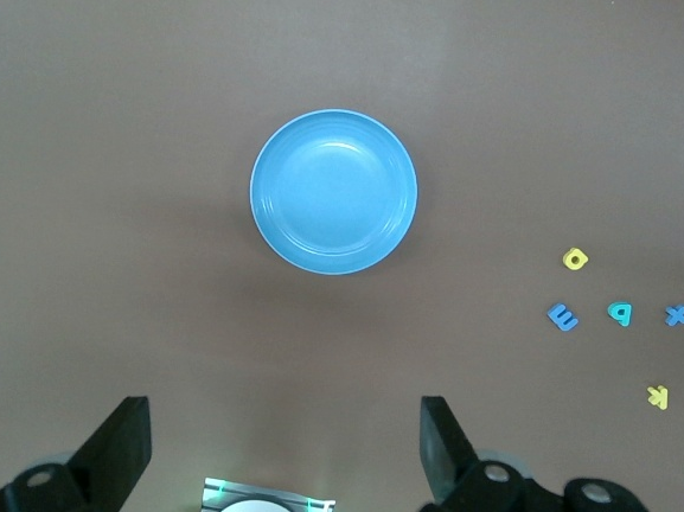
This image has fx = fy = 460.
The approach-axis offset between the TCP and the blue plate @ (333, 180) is 40.1 centimeters.
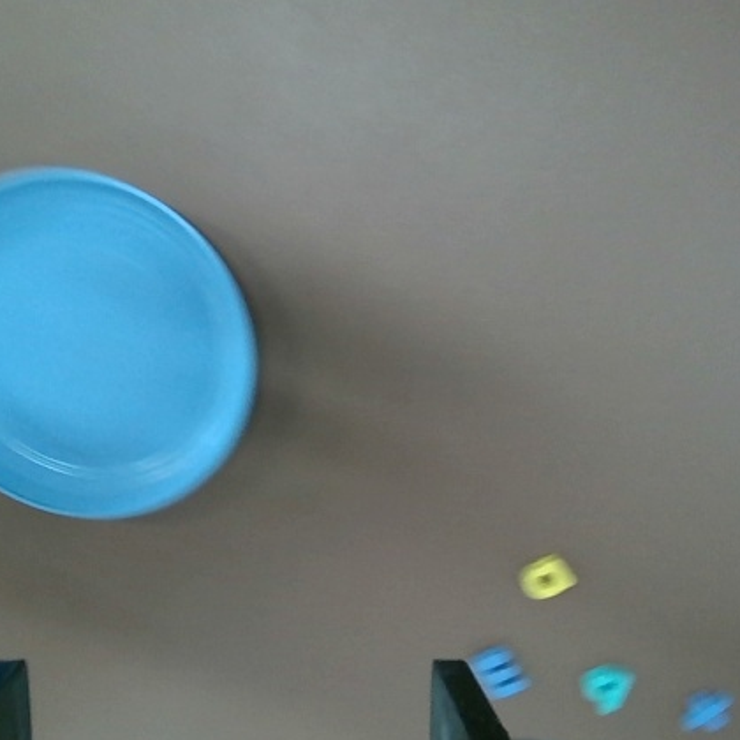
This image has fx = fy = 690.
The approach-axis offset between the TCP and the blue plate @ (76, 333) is 23.4 centimeters.
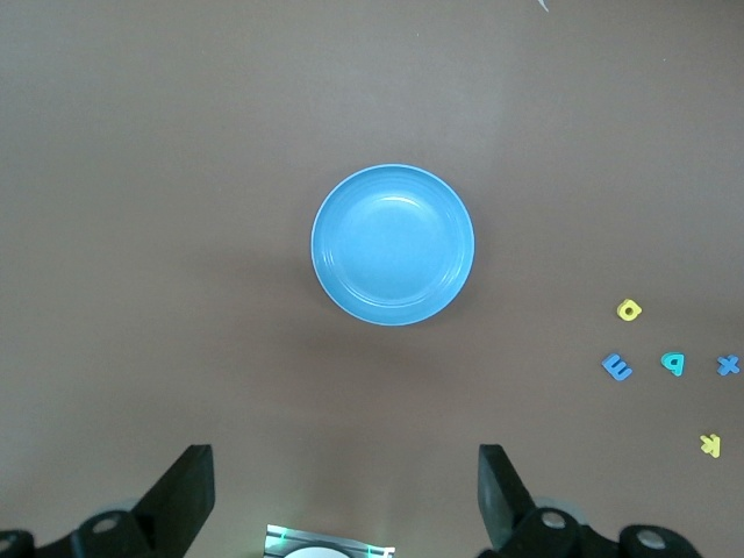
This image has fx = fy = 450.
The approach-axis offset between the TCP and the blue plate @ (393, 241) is 40.5 centimeters.
